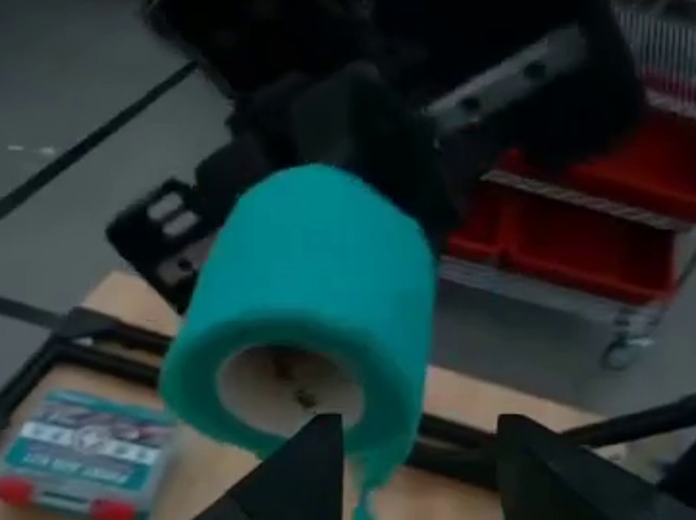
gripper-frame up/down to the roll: Up 1.5 cm.
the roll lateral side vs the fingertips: Left.
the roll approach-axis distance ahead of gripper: 1.8 cm.
